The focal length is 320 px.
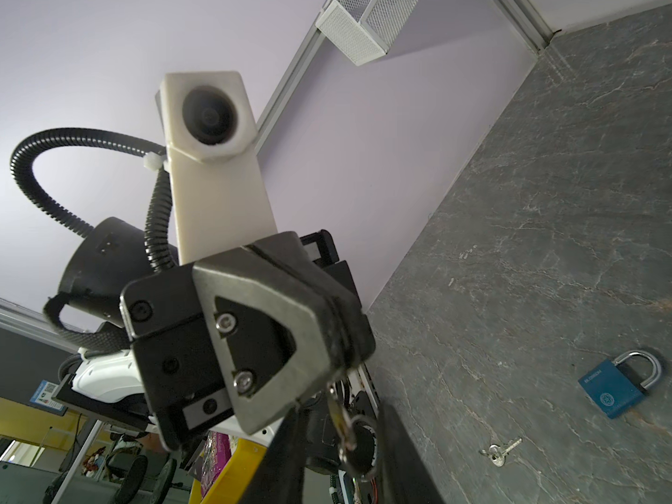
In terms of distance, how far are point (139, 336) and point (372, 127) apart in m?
0.61

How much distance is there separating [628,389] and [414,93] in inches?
22.24

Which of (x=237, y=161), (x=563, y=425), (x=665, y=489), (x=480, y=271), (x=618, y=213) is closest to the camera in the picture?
(x=237, y=161)

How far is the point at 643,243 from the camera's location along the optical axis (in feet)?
1.08

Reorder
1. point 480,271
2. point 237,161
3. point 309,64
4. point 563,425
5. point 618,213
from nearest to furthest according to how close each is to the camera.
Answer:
point 237,161 < point 563,425 < point 618,213 < point 480,271 < point 309,64

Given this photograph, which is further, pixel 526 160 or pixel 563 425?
pixel 526 160

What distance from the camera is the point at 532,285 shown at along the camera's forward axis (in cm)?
41.5

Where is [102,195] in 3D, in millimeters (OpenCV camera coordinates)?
(-443, -102, 602)

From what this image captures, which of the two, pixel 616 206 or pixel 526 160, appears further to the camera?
pixel 526 160

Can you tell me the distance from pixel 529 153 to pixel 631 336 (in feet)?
1.05

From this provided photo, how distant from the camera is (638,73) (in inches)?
16.48

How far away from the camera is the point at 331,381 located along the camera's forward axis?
7.6 centimetres

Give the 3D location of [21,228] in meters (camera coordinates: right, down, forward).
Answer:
(-0.589, -0.042, 0.598)

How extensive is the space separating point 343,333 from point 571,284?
409mm

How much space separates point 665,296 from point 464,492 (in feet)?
0.94

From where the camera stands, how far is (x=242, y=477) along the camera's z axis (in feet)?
0.23

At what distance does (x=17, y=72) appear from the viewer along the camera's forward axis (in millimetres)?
524

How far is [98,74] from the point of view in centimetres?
54.2

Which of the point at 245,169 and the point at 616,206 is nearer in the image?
the point at 245,169

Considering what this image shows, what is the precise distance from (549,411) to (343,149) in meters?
0.52

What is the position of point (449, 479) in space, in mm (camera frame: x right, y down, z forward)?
(140, 262, 394)

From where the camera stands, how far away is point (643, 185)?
353 millimetres

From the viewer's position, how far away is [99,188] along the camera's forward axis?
597 mm
